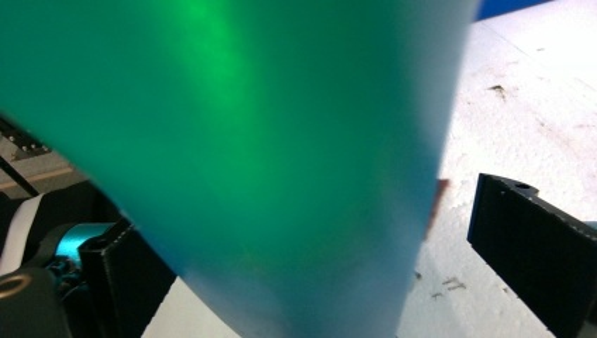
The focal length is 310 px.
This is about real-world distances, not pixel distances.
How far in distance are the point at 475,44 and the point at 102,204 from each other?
1.127 feet

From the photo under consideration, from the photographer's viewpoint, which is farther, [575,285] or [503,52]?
[503,52]

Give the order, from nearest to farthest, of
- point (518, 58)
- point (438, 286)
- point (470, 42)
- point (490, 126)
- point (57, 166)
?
point (438, 286) < point (490, 126) < point (518, 58) < point (470, 42) < point (57, 166)

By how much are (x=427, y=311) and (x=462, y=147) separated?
0.10m

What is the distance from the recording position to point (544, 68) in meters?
0.21

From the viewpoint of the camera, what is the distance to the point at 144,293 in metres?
0.08

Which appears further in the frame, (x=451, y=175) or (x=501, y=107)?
(x=501, y=107)

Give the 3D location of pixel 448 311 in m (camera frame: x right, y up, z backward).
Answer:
(0.064, -0.061, -0.130)

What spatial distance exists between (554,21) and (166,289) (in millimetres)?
322

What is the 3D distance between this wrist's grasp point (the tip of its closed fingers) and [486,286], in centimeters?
8.9

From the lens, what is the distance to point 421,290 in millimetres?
137

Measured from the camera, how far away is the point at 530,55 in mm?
222

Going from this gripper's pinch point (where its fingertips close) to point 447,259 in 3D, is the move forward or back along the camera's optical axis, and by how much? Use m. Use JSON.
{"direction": "forward", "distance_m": 0.031}

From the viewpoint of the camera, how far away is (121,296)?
67 mm

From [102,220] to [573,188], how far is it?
13.04 inches

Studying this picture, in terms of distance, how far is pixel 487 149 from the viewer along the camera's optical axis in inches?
6.98

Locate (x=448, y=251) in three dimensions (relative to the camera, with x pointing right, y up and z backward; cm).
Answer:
(7.2, -4.0, -14.6)

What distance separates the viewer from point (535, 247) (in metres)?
0.07

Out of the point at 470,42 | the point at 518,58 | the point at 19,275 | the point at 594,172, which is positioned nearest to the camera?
the point at 19,275

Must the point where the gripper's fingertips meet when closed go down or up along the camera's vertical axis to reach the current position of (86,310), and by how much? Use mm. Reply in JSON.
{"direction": "down", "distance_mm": 22}

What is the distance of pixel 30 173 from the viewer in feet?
3.80

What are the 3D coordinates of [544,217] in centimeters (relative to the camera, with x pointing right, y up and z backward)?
(5.8, -1.2, -7.1)

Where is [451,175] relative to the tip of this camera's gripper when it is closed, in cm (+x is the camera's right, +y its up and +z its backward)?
(7.7, 0.3, -5.9)

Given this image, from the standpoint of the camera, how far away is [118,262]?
6.6 centimetres

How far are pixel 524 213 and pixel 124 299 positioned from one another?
98 millimetres

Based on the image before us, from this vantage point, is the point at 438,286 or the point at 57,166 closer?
the point at 438,286

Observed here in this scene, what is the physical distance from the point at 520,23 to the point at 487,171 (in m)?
0.16
